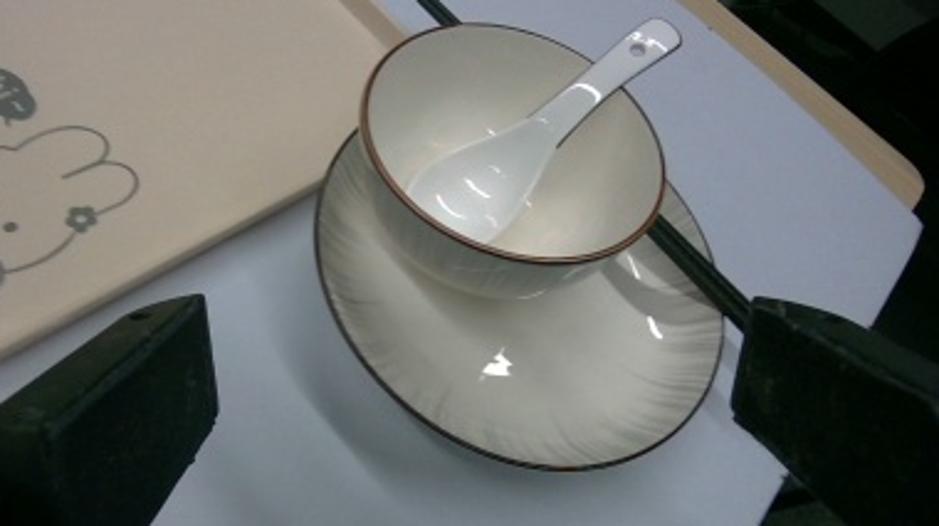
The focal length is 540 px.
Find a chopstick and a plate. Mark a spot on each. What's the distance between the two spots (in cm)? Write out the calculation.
Chopstick: at (705, 275), depth: about 23.5 cm
Plate: at (559, 379), depth: about 22.6 cm
Gap across the image: about 8.0 cm
Depth gap = 23.5 - 22.6 = 0.9 cm
Straight-line distance = sqrt(gap across the image^2 + depth gap^2) = sqrt(8.0^2 + 0.9^2) = 8.1 cm
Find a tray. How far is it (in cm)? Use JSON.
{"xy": [132, 114], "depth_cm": 23.8}
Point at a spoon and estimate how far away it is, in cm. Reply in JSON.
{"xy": [473, 188], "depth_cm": 22.6}
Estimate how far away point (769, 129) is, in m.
0.357
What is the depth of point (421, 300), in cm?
22.9
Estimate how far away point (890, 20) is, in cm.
121.7
